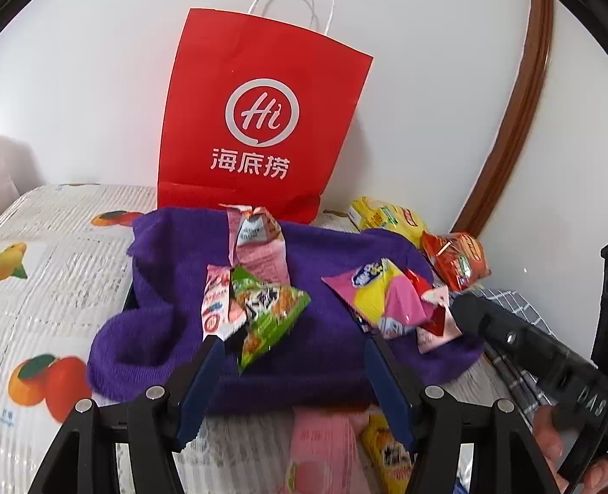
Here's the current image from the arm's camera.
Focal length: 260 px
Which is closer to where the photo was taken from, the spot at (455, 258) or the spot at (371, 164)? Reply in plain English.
The spot at (455, 258) and the spot at (371, 164) differ in depth, and the closer of them is the spot at (455, 258).
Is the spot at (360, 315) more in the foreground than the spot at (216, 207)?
Yes
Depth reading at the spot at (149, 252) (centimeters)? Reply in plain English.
From where the picture was taken, the spot at (149, 252) is about 19.5 cm away.
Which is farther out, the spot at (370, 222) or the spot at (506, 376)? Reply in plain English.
Of the pair the spot at (370, 222) and the spot at (506, 376), the one farther out is the spot at (370, 222).
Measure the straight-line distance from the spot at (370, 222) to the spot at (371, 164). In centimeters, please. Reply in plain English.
A straight line from the spot at (370, 222) to the spot at (371, 164) would be 12.8 cm long.
